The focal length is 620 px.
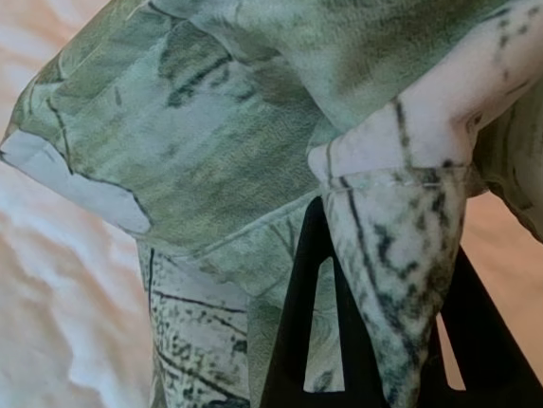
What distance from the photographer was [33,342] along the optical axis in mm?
400

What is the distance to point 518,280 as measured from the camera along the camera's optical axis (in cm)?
46.7

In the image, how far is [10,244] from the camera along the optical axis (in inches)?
16.95

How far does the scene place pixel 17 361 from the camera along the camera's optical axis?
15.44 inches

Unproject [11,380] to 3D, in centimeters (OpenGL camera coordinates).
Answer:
(-16.2, -11.0, -38.5)

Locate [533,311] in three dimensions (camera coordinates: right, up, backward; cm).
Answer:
(20.5, -8.4, -45.7)

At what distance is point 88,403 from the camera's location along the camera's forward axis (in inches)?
15.19

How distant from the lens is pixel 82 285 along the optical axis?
42.5 centimetres

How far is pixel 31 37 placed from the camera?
51.9 centimetres

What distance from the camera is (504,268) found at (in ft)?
1.544

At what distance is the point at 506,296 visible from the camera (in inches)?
18.13
